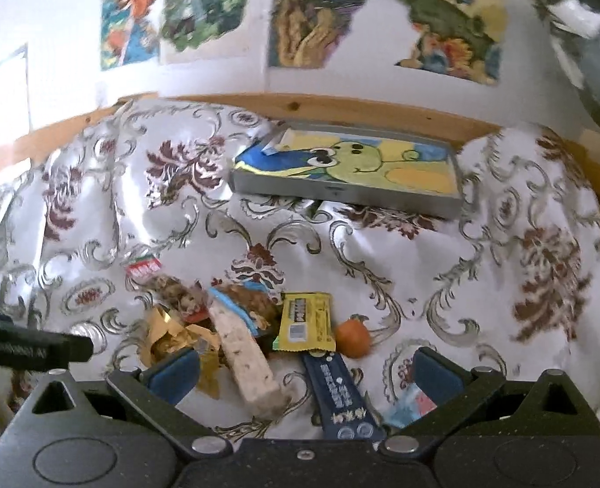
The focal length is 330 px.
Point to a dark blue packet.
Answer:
(341,398)

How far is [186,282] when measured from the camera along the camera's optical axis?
0.39 metres

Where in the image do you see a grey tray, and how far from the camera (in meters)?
[347,192], 0.462 meters

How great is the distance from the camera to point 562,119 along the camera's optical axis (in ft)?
1.83

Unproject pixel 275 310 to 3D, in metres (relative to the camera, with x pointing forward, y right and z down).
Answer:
(0.348, -0.027, 0.070)

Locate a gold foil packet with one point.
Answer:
[179, 339]

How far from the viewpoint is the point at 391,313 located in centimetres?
36.6

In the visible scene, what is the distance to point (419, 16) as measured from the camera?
561 millimetres

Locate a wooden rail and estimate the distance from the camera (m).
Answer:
[347,104], 0.641 m

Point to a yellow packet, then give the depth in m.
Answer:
[304, 321], 0.322 m

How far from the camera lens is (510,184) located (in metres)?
0.42

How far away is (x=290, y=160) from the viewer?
0.60 metres

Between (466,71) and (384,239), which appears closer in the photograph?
(384,239)

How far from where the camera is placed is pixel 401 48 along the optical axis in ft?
2.00

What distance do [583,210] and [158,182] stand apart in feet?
2.14

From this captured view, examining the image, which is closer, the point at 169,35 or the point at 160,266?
the point at 160,266

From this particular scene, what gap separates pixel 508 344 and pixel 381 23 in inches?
26.44

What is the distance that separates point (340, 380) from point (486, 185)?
39.3 cm

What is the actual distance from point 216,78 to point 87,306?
2.089 ft

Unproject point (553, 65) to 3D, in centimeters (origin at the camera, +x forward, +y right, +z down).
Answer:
(50.7, 58.0, -43.4)

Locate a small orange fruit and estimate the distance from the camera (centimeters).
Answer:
[353, 337], 30.7 centimeters

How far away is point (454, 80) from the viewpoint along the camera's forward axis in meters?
0.61
